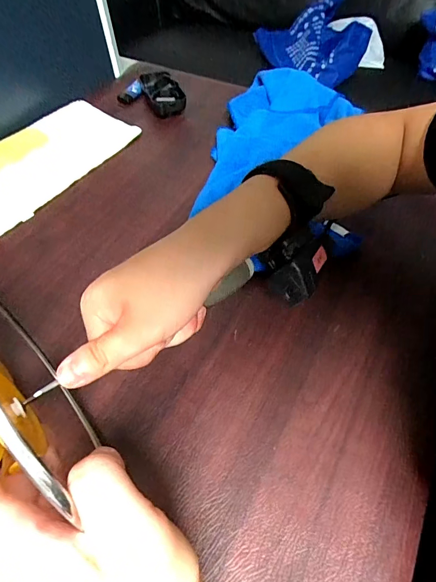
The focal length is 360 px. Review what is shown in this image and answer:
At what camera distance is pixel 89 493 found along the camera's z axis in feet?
0.426

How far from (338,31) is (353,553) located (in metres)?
1.728

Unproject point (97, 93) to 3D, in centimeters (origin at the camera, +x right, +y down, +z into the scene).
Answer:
(-21.4, -35.1, 64.9)

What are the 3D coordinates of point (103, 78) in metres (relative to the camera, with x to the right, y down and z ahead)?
(-0.200, -0.372, 0.638)

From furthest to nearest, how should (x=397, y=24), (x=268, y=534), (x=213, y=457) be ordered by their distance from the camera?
(x=397, y=24), (x=213, y=457), (x=268, y=534)

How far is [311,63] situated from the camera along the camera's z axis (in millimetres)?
1336

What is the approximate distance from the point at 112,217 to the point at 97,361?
10.55 inches

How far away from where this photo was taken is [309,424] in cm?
28.3

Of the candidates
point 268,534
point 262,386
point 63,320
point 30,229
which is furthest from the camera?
point 30,229

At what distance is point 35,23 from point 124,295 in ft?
1.918

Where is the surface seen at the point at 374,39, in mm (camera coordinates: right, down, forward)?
(600, -964, 1397)

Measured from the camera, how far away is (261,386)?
30.1cm

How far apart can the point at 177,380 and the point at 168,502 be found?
3.51 inches

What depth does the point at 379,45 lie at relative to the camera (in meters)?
1.397

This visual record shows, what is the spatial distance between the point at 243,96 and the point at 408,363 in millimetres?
429

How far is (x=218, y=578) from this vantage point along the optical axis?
0.746 feet

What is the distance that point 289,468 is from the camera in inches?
10.40

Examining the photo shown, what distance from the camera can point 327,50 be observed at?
1374 mm

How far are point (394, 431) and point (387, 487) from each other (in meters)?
0.043

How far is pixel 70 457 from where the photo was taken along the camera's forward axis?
265mm

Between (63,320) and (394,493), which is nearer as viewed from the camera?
(394,493)

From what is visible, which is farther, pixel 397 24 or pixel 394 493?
pixel 397 24

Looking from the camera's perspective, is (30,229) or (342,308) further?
(30,229)
